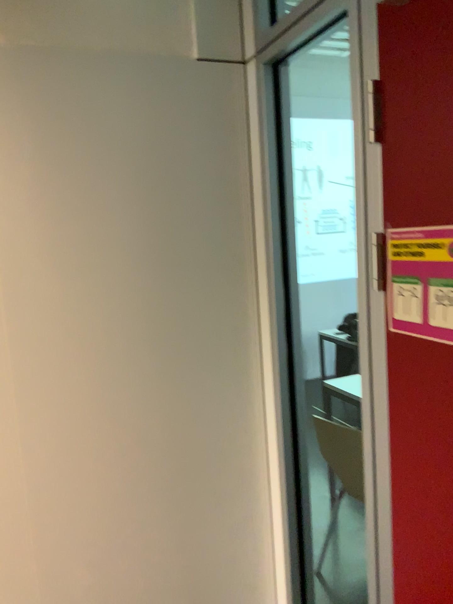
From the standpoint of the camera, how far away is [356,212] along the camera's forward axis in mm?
1097

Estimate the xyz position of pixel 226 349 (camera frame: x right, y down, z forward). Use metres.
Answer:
(0.00, 0.17, 1.57)

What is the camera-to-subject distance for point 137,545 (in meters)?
1.50

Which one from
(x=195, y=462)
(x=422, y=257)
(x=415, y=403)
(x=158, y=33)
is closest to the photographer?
(x=422, y=257)

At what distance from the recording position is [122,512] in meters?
1.48

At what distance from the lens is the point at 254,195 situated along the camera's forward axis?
1.53 metres

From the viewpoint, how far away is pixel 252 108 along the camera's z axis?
151cm

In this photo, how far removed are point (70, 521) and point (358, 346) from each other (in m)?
0.95

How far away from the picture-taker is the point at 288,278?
1.53 meters

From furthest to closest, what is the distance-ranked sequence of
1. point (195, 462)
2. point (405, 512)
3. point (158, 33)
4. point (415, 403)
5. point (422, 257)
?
1. point (195, 462)
2. point (158, 33)
3. point (405, 512)
4. point (415, 403)
5. point (422, 257)

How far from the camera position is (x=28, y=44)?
130 centimetres

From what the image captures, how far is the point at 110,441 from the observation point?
145cm

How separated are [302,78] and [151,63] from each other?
0.50 metres

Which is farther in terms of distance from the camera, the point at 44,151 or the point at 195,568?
the point at 195,568

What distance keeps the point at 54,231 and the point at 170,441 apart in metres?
0.70

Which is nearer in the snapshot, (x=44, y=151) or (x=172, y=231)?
(x=44, y=151)

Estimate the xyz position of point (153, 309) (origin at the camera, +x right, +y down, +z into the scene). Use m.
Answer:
(-0.21, 0.04, 1.46)

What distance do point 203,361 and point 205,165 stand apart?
59cm

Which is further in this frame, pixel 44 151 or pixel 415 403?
pixel 44 151

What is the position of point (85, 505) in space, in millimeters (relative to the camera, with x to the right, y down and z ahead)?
(-403, 600, 1438)

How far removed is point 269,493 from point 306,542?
0.20 metres

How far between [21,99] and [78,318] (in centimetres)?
59

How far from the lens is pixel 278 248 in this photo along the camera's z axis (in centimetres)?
152
